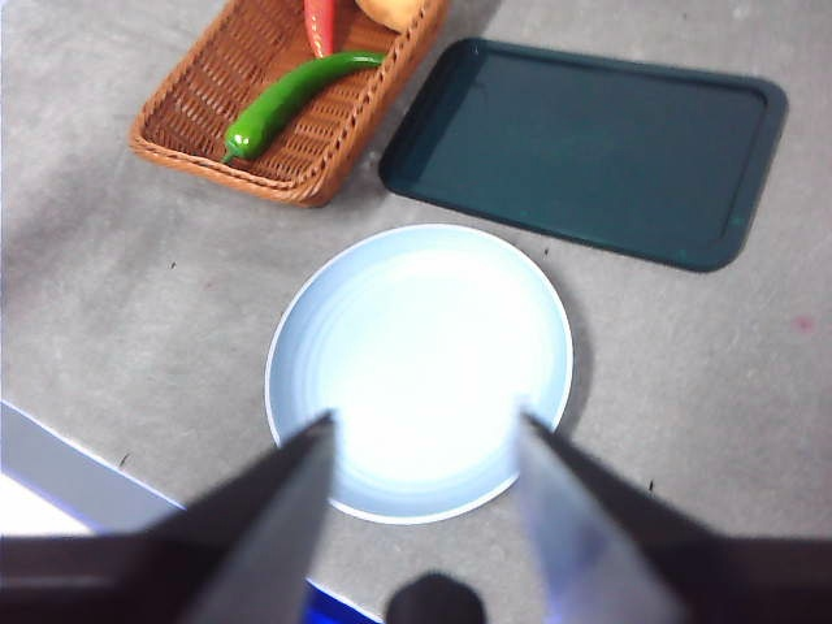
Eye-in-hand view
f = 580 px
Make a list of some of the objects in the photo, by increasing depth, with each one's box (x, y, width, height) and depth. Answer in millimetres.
1. white plate: [265, 225, 307, 299], 397 mm
2. dark green tray: [380, 39, 406, 231], 408 mm
3. green chili pepper: [222, 52, 162, 112], 471 mm
4. brown wicker basket: [130, 0, 318, 205], 529 mm

